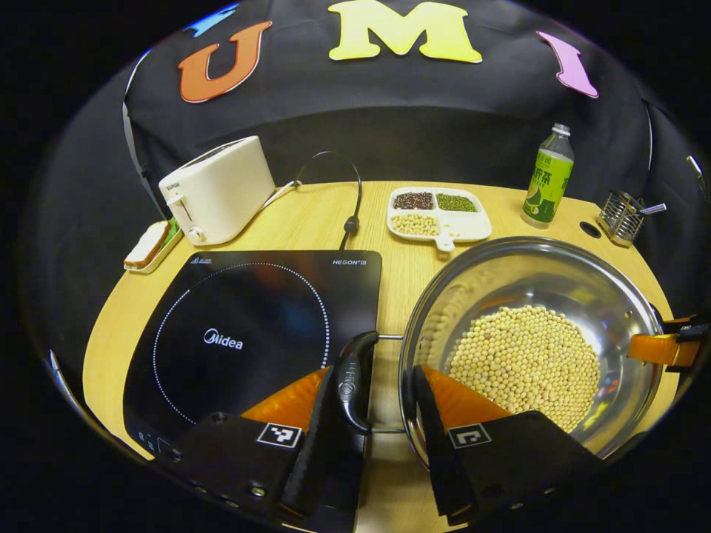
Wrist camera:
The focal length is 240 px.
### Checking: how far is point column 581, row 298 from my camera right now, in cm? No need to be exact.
It's roughly 16 cm from the lens.

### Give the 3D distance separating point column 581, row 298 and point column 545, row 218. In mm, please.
Around 170 mm, point to point.

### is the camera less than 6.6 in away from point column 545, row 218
no

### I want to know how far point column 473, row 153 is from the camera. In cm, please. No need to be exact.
It's roughly 42 cm from the lens.

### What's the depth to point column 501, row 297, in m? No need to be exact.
About 0.19 m.

